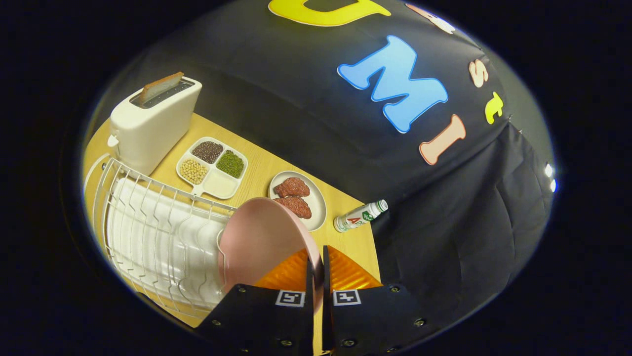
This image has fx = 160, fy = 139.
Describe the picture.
A fisheye view shows a gripper holding a pink bowl near a dish rack of white plates, a toaster, a divided plate of food, a plate with two brown pieces of food and a bottle on a wooden table, with colourful letters on a black cloth behind.
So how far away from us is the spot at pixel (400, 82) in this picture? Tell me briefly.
37.1 centimetres from the camera.
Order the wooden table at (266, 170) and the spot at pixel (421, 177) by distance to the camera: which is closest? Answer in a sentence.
Pretty sure it's the wooden table at (266, 170).
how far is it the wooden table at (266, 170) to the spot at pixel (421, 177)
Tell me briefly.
About 72.8 centimetres.
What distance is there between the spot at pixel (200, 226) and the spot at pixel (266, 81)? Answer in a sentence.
It's about 45.6 centimetres.
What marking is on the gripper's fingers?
Black and white square tags
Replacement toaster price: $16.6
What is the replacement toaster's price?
The replacement toaster's price is $16.6.
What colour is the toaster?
The toaster is white.
